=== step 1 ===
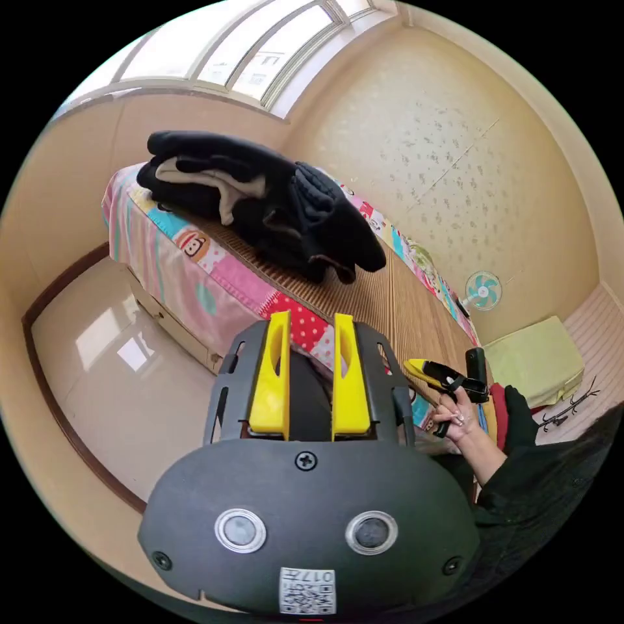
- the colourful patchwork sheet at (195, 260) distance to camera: 385 mm
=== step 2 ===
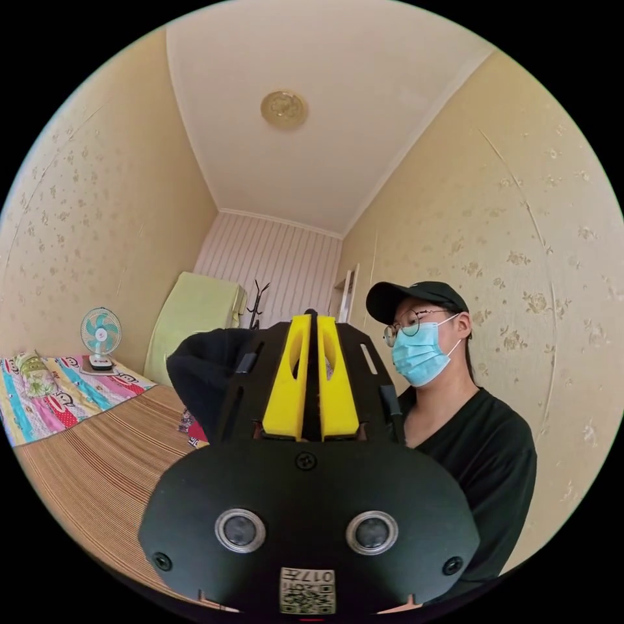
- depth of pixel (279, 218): 3300 mm
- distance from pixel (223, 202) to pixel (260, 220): 853 mm
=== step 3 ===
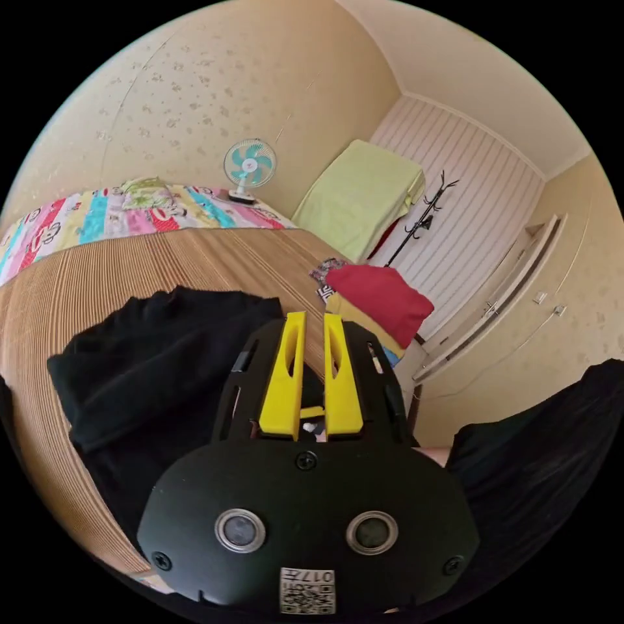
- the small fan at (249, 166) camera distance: 1178 mm
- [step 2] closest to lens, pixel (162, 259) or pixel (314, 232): pixel (162, 259)
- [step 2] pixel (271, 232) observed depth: 3319 mm
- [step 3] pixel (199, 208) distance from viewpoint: 942 mm
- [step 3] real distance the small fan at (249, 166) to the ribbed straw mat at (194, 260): 1217 mm
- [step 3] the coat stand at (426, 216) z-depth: 2061 mm
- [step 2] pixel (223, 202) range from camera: 2916 mm
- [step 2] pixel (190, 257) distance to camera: 2759 mm
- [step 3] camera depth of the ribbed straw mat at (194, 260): 585 mm
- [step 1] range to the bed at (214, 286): 407 mm
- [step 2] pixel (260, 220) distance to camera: 3308 mm
